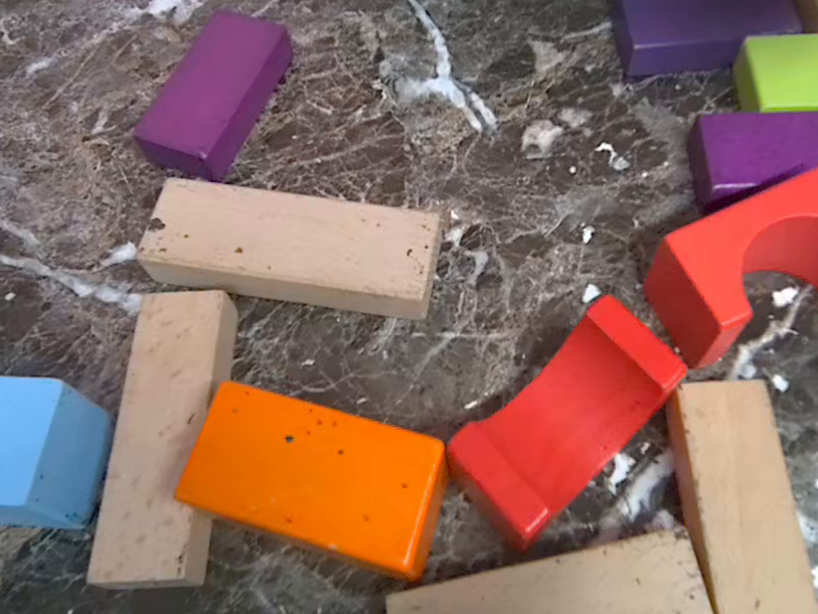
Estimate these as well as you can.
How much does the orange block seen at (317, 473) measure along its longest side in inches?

2.4 in

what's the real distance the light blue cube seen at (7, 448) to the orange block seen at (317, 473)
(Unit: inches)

3.0 in

